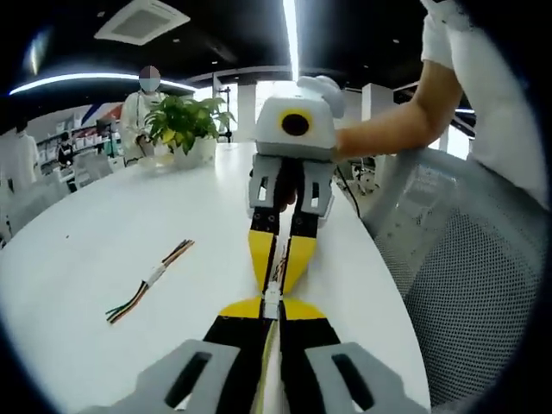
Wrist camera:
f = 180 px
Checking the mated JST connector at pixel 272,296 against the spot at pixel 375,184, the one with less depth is the mated JST connector at pixel 272,296.
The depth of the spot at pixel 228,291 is 0.167 metres.
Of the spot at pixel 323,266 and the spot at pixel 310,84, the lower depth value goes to the spot at pixel 310,84.
